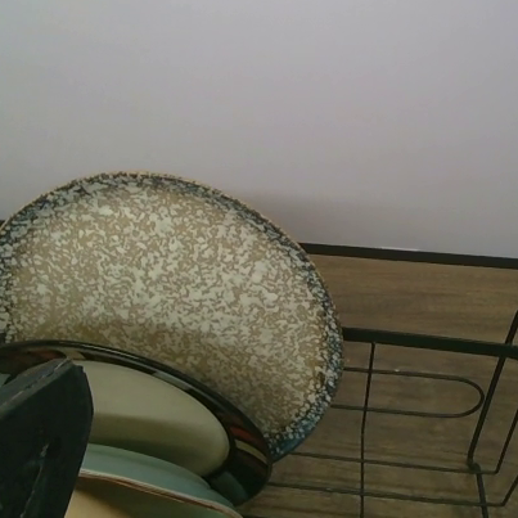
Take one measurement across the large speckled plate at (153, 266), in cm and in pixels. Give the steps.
Physical size ≈ 25.2 cm
Opposite edges: (1, 228), (341, 361)
Size in the image = √((341 - 1)² + (361 - 228)²) = 365 px
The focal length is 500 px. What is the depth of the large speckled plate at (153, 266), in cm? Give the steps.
Distance from the camera = focal length × physical size / size in the image = 500 × 25.2 / 365 = 34.5 cm
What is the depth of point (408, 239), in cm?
68.1
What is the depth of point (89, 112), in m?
0.596
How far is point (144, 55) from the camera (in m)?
0.546
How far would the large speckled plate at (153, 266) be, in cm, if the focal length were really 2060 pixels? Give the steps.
Distance from the camera = focal length × physical size / size in the image = 2060 × 25.2 / 365 = 142.2 cm
